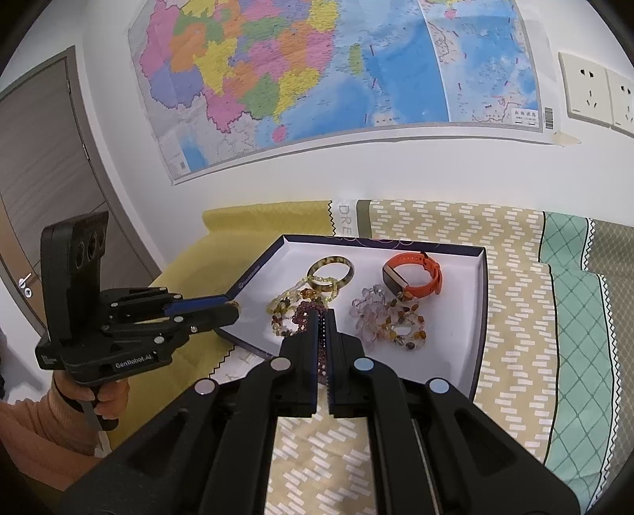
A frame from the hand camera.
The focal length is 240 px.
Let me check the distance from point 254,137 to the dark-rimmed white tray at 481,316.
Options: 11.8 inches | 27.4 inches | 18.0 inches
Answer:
18.0 inches
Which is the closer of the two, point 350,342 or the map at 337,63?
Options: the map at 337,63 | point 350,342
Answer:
point 350,342
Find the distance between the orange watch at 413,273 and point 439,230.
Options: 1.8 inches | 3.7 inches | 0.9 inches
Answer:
3.7 inches
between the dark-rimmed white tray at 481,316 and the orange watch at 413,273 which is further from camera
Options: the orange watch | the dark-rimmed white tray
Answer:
the orange watch
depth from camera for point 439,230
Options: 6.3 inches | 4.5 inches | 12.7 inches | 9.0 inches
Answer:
12.7 inches
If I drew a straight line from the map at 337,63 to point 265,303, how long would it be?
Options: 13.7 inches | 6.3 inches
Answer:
13.7 inches
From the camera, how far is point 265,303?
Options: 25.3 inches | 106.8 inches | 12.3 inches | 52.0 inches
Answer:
12.3 inches
